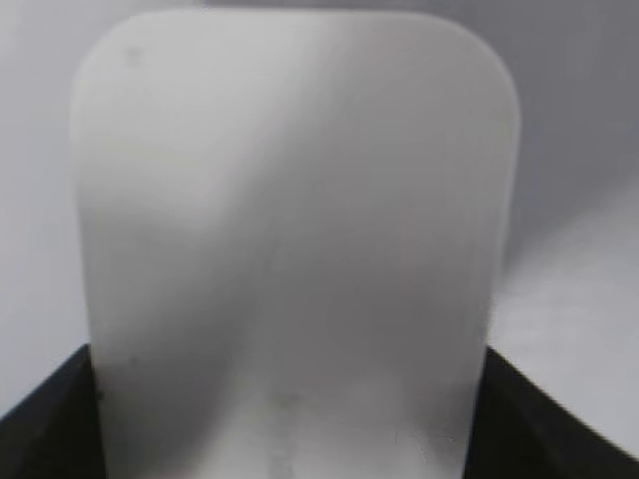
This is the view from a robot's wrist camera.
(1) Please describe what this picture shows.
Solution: The picture shows a blurry, pale grey object with rounded upper corners filling much of the view, with dark shapes at the lower left and lower right against a grey and whitish background.
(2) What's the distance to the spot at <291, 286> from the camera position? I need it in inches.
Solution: About 4 in
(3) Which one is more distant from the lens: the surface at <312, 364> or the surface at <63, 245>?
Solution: The surface at <63, 245>
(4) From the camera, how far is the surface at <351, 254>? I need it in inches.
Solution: About 4 in
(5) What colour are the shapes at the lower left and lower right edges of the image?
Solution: Black or very dark grey
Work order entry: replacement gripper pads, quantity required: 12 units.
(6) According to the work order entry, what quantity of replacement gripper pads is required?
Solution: The required quantity is 12 units.
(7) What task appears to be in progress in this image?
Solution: Possibly gripping or approaching an object
